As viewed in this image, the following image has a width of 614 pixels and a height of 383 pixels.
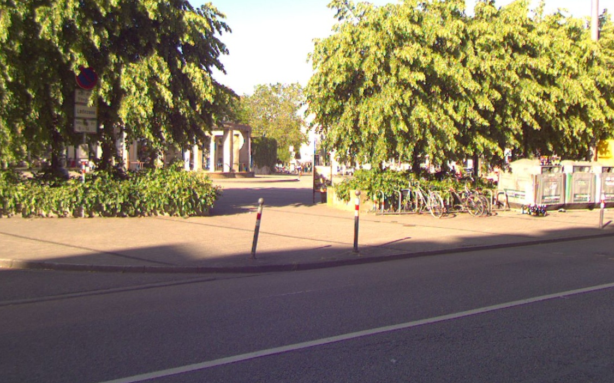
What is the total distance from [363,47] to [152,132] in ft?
23.0

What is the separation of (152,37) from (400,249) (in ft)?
26.3

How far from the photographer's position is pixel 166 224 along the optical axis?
38.9 feet

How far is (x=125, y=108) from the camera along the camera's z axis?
12.7 meters

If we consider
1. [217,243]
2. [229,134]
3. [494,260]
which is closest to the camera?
[494,260]

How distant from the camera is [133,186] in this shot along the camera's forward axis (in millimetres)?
13718

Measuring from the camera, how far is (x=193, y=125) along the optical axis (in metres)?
15.0

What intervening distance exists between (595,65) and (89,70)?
17063 millimetres

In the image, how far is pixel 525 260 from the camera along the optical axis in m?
8.75

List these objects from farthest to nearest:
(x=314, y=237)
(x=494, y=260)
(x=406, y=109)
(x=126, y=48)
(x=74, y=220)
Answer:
(x=406, y=109) → (x=126, y=48) → (x=74, y=220) → (x=314, y=237) → (x=494, y=260)

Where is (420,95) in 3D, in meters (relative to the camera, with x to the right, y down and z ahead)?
(3.40, -2.79, 16.20)

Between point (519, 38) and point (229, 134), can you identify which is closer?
point (519, 38)

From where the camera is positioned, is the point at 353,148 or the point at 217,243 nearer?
the point at 217,243

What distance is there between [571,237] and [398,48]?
662cm

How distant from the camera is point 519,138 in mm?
20249

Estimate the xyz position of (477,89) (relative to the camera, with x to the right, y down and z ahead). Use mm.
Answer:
(5116, -2978, 16232)

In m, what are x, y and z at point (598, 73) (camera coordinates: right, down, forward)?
(10.35, -4.05, 19.33)

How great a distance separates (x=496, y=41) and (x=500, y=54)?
68cm

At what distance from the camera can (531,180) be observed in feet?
56.5

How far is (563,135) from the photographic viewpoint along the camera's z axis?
63.8 ft

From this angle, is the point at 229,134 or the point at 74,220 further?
the point at 229,134

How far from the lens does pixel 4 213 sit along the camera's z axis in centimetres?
1278

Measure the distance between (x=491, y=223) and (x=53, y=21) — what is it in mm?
11340
